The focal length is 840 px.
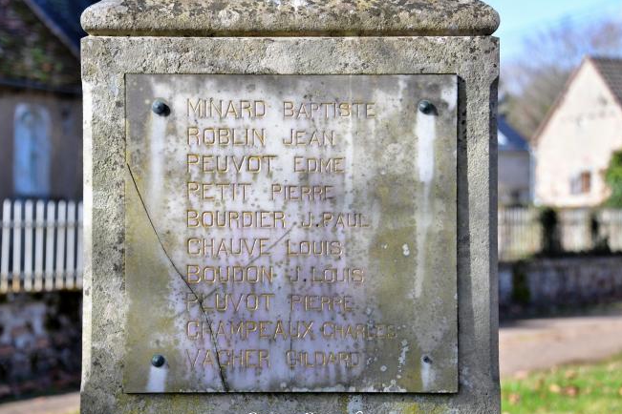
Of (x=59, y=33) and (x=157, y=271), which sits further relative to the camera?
(x=59, y=33)

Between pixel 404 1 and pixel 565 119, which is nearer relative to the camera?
pixel 404 1

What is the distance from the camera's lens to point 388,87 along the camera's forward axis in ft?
10.6

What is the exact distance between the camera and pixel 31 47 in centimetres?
1635

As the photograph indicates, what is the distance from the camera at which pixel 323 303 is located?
323cm

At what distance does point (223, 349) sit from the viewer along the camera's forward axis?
3221 millimetres

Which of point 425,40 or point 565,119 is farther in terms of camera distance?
point 565,119

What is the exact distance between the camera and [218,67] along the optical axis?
10.6ft

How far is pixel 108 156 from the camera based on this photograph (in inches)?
127

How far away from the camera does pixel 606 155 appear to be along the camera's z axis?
3090cm

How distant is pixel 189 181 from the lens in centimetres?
322

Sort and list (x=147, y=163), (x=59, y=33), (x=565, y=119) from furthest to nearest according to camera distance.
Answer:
(x=565, y=119) > (x=59, y=33) > (x=147, y=163)

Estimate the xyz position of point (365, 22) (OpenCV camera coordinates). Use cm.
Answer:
(21, -71, 324)

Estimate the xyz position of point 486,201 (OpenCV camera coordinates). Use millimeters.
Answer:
(680, -20, 3256)

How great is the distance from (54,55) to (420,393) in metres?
15.1

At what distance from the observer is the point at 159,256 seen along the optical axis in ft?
10.6

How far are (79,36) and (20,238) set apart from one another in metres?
9.16

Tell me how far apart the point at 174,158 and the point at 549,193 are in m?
34.3

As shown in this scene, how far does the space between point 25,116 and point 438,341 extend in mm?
14868

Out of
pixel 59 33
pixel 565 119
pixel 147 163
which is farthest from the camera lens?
pixel 565 119

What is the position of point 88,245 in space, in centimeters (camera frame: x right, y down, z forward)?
(-87, 15, 327)

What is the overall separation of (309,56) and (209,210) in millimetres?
705

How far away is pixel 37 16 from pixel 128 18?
15255 millimetres
